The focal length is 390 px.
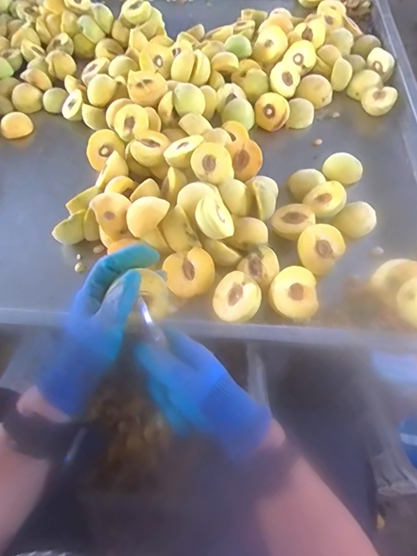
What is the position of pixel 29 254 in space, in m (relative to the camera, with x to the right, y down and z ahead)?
(-0.302, -0.040, 0.657)

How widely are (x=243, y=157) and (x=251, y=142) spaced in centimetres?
3.0

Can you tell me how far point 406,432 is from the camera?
0.555 meters

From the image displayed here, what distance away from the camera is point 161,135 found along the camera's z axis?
72.2 cm

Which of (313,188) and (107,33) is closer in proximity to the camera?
(313,188)

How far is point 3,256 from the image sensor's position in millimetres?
655

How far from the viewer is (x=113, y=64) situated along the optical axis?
0.861m

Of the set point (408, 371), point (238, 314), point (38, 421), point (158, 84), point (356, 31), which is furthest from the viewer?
point (356, 31)

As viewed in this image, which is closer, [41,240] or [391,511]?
[41,240]

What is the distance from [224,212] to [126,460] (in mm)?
426

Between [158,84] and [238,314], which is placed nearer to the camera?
[238,314]

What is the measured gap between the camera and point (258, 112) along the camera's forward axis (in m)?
0.790

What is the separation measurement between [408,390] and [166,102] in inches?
25.33

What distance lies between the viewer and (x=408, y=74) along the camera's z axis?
2.714 feet

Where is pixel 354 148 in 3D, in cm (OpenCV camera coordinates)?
(28.6, -25.3, 76.3)

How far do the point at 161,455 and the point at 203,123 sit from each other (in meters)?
0.580

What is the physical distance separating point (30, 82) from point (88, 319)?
73.3 cm

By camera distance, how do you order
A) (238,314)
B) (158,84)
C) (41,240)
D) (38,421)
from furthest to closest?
(158,84), (41,240), (238,314), (38,421)

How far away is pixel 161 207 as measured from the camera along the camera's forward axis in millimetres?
564

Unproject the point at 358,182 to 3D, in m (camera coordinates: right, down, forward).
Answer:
(0.276, -0.175, 0.719)

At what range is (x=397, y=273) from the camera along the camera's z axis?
1.733ft

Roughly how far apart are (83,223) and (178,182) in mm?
175

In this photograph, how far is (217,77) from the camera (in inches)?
31.99
